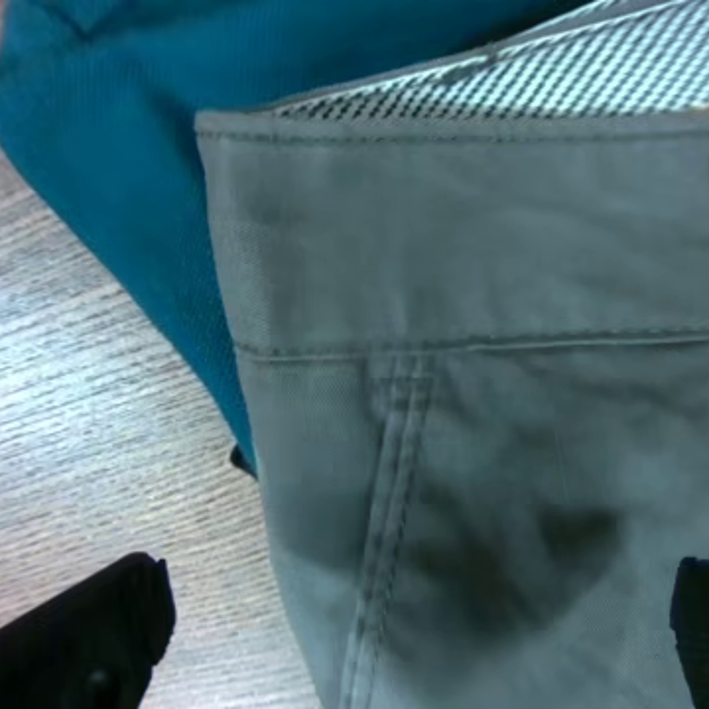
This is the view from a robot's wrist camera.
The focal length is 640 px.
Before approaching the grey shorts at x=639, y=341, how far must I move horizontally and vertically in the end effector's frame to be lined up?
3.7 cm to the right and 2.8 cm up
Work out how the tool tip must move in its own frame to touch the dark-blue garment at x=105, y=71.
6.5 cm to the left, 6.9 cm up and 6.9 cm forward
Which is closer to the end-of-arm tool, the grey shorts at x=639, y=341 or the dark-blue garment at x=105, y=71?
grey shorts
